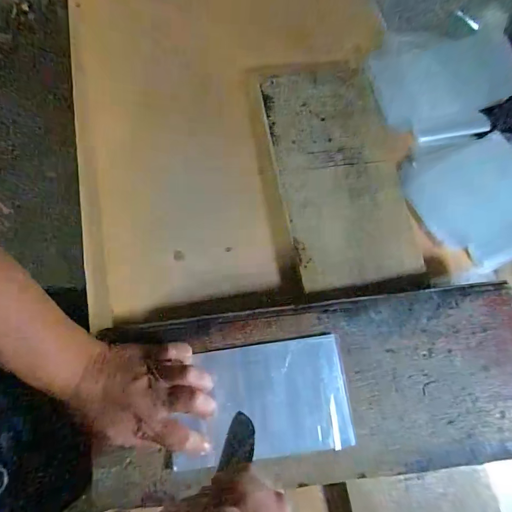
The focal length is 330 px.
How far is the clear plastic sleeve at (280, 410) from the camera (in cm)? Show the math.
Opposite edges: (180, 417), (347, 393)
Real size ≈ 17.7 cm
Size in the image = √((347 - 180)² + (417 - 393)²) = 169 px
Distance from the camera = focal length × real size / size in the image = 330 × 17.7 / 169 = 34.6 cm
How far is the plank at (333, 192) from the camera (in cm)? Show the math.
Opposite edges: (323, 68), (362, 284)
Real size ≈ 30.2 cm
Size in the image = √((362 - 323)² + (284 - 68)²) = 219 px
Distance from the camera = focal length × real size / size in the image = 330 × 30.2 / 219 = 45.5 cm
